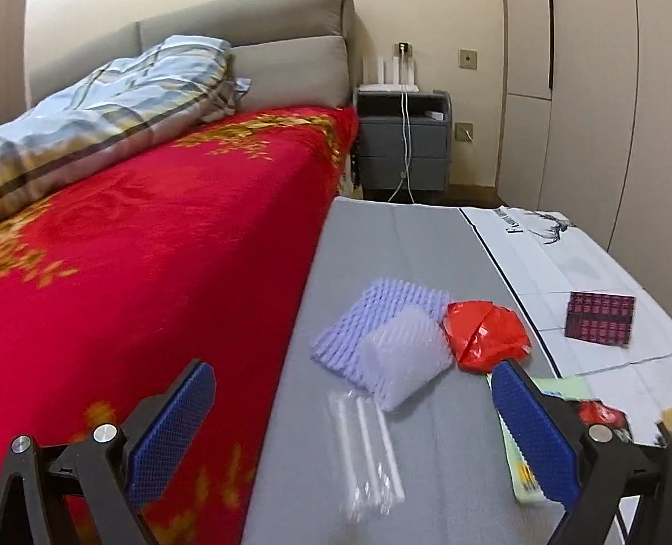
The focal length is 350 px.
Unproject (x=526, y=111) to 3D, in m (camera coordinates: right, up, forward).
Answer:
(0.716, 0.611, 1.069)

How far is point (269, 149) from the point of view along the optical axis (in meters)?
0.52

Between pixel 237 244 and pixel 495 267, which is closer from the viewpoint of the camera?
pixel 237 244

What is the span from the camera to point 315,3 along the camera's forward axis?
3.219 ft

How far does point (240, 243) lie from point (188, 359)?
0.408 ft

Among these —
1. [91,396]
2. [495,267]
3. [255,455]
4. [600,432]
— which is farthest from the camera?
[495,267]

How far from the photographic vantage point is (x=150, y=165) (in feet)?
1.47

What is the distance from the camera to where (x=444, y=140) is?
110.6cm

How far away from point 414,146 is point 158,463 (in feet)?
3.93

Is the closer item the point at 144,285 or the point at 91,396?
the point at 91,396

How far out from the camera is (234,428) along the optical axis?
203mm

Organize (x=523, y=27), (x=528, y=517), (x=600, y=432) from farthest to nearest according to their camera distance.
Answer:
(x=523, y=27) → (x=528, y=517) → (x=600, y=432)

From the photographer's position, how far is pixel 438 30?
1178 millimetres

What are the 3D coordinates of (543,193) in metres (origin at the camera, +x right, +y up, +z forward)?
(0.704, 0.270, 1.013)

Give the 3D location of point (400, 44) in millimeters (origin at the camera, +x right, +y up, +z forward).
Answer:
(260, 955, 1213)

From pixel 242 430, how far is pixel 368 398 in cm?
9.9

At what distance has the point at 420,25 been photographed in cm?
117.5

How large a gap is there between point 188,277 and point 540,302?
35.4cm

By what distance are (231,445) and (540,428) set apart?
183 millimetres

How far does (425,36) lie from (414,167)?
2.122 feet

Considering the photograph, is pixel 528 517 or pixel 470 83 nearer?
pixel 528 517

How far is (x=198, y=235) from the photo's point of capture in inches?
9.93

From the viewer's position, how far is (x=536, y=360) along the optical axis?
27.1 cm
